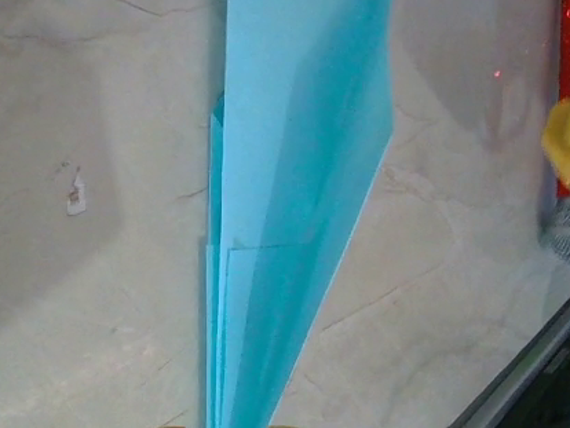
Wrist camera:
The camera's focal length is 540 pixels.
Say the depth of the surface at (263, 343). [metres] 0.178 metres
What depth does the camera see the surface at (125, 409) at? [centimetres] 14.0 centimetres
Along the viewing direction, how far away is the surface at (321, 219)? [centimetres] 19.9 centimetres
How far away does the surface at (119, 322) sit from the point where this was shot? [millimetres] 138 millimetres
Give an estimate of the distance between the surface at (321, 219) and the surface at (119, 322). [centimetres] 8.8 centimetres
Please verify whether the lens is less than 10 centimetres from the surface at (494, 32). Nope
